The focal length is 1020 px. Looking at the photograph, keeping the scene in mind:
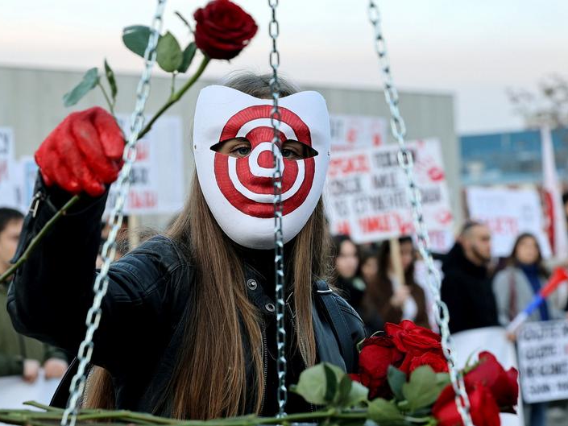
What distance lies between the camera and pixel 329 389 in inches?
75.8

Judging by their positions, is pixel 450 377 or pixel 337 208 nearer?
pixel 450 377

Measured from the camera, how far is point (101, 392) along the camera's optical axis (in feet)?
8.66

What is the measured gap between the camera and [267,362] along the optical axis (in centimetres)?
260

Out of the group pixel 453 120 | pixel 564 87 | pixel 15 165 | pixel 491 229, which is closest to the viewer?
pixel 15 165

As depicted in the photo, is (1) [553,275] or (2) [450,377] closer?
(2) [450,377]

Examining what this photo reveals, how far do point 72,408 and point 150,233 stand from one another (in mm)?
1286

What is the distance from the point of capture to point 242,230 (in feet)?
8.67

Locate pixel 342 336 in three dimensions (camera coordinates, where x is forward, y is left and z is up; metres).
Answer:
(2.85, -0.16, -0.34)

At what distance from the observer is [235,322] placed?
258 cm

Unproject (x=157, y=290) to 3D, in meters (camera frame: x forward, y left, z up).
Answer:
(2.46, 0.31, -0.19)

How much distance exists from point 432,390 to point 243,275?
840 mm

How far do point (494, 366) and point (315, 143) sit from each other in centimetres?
91

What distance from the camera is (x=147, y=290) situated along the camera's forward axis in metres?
2.42

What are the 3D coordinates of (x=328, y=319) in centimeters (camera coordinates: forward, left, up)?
(286, -12, -30)

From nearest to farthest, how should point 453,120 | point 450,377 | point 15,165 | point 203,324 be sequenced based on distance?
point 450,377 → point 203,324 → point 15,165 → point 453,120

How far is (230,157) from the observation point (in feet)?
8.83

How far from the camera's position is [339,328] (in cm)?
286

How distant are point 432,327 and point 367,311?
46.0 inches

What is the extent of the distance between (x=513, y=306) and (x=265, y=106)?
600 cm

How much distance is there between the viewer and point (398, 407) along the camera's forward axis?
2009 millimetres

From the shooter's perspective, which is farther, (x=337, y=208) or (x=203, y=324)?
(x=337, y=208)

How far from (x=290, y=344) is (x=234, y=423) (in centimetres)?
82
